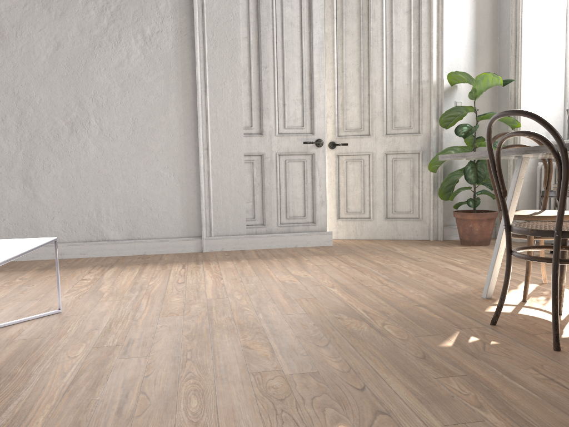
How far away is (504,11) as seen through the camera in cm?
482

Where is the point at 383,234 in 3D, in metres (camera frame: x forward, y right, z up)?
(5.08, 1.02, -0.18)

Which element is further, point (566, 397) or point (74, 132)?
point (74, 132)

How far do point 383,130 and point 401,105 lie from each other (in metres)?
0.30

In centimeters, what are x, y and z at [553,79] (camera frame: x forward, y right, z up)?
(467, 254, 131)

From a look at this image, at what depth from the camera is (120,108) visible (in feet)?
14.2

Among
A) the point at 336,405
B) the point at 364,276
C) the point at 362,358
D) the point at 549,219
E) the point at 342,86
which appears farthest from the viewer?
the point at 342,86

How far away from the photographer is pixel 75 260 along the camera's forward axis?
423cm

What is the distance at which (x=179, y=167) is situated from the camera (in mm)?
4471

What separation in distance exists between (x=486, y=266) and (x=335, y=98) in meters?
2.38

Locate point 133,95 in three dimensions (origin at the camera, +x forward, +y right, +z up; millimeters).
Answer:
(4350, -1332, 1080)

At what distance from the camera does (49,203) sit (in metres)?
4.30

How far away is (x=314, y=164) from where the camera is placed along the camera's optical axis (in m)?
4.71

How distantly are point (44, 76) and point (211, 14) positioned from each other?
1541 millimetres

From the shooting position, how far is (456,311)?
2429 mm

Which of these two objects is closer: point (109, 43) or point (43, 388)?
point (43, 388)

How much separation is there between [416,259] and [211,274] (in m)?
1.62

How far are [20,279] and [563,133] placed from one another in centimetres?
486

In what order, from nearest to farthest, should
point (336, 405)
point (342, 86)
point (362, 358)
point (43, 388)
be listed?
point (336, 405) < point (43, 388) < point (362, 358) < point (342, 86)

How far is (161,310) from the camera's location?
256 cm

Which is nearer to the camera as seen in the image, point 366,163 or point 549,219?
point 549,219

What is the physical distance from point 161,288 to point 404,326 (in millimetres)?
1577

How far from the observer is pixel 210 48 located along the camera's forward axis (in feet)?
14.6
